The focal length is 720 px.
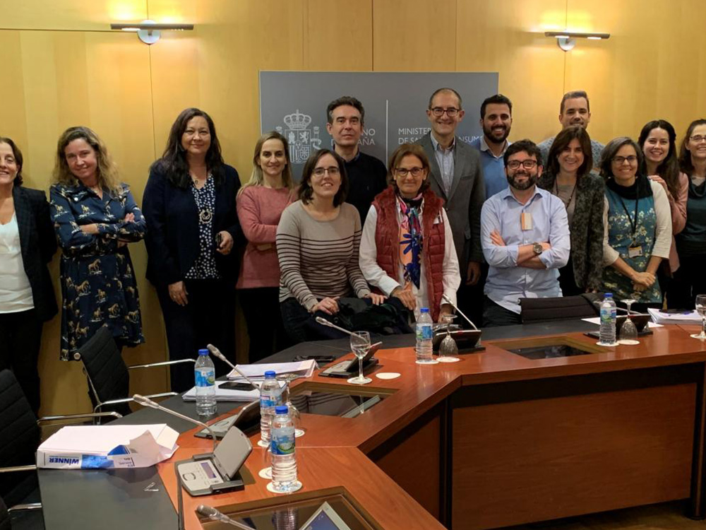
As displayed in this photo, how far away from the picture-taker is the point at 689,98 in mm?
5180

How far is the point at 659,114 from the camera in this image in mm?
5152

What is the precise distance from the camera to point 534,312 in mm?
3573

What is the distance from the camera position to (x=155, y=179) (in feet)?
13.2

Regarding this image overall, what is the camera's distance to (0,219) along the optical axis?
3.72m

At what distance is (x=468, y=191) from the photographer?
4.18 m

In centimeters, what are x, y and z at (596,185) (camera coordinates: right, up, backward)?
(131, 43, -387)

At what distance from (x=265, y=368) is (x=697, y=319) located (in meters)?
2.08

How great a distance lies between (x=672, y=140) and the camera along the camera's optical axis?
4253mm

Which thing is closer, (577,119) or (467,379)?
(467,379)

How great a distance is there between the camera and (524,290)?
3813mm

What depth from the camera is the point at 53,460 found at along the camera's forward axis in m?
1.95

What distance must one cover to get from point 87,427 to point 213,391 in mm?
428

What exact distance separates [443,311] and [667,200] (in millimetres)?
1438

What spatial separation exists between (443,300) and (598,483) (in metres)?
1.21

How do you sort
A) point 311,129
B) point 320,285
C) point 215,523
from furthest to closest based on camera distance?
1. point 311,129
2. point 320,285
3. point 215,523

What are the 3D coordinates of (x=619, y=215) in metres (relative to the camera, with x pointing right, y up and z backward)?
(1.46, 0.27, -3.93)

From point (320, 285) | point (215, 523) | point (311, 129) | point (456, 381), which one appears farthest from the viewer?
point (311, 129)

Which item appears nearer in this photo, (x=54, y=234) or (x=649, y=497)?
(x=649, y=497)

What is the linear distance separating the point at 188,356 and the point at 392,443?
83.7 inches

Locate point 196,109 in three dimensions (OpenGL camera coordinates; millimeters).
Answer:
(-856, 849, -3964)

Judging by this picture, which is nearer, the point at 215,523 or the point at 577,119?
the point at 215,523

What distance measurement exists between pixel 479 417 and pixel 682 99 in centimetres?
358
